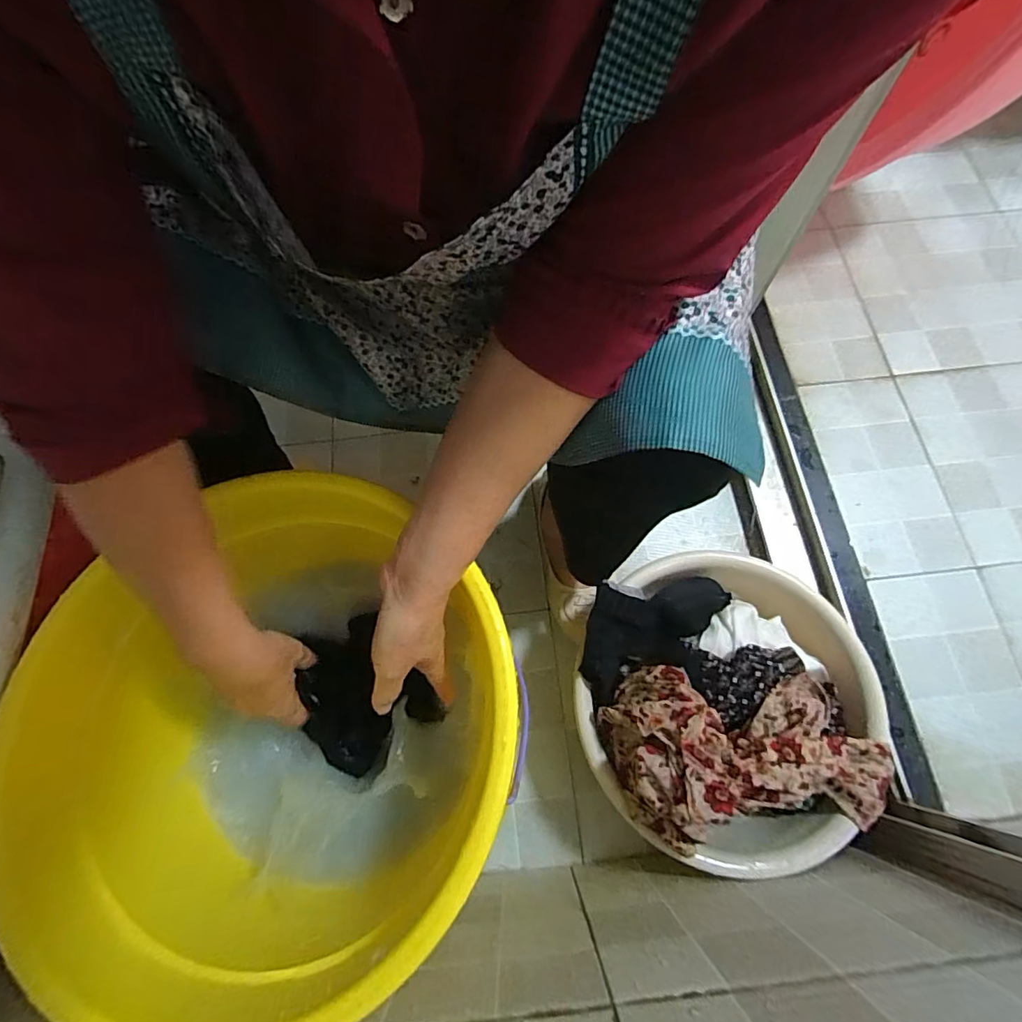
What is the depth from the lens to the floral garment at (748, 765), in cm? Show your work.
Opposite edges: (605, 759), (893, 759)
Real span parallel to the image plane ≈ 27.3 cm
Span in pixels = 893 - 605 = 288 px
Focal length ≈ 510 px
Depth = focal length · real span / span in pixels = 510 · 27.3 / 288 = 48.3 cm
